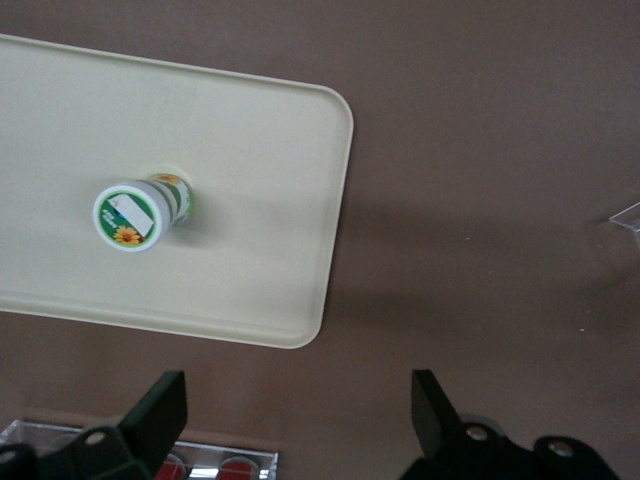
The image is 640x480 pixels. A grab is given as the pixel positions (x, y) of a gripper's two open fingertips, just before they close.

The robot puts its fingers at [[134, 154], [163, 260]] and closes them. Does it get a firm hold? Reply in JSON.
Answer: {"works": true}

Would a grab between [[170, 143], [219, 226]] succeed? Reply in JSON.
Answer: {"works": false, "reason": "misses"}

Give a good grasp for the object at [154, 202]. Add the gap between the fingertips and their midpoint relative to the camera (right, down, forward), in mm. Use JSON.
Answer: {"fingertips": [[118, 169], [168, 250]], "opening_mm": 74, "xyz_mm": [-145, -23, 309]}

